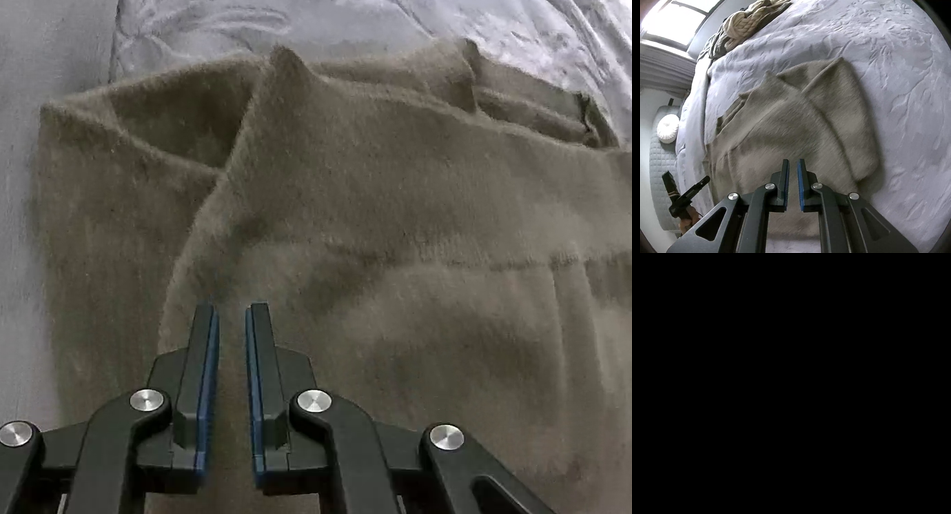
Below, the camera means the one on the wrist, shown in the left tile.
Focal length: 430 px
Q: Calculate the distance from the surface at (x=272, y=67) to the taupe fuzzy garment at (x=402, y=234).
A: Roughly 88 millimetres.
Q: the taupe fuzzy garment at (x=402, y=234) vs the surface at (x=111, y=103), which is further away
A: My answer is the taupe fuzzy garment at (x=402, y=234).
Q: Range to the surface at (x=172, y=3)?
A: Roughly 164 millimetres.
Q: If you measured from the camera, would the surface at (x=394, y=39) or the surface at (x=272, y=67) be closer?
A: The surface at (x=272, y=67) is closer.
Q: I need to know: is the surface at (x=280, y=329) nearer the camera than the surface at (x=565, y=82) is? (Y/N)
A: Y
